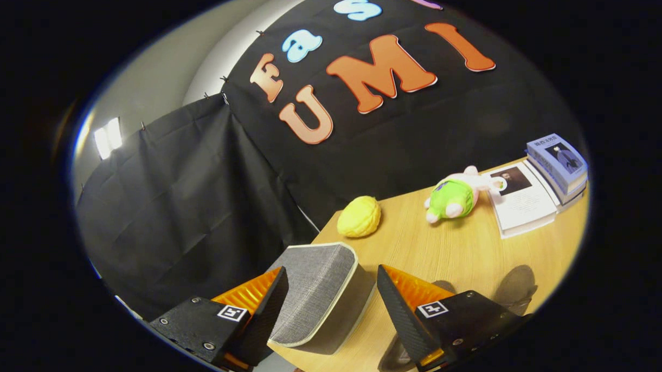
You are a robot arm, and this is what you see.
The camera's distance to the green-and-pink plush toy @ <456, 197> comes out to 33.2 centimetres.
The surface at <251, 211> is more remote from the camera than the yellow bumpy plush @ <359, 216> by 40.8 centimetres.
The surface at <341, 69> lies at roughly 60.1 centimetres from the camera.
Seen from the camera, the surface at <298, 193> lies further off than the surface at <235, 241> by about 30.2 centimetres.
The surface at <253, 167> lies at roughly 103.7 centimetres from the camera.
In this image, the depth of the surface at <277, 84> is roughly 80.6 centimetres.
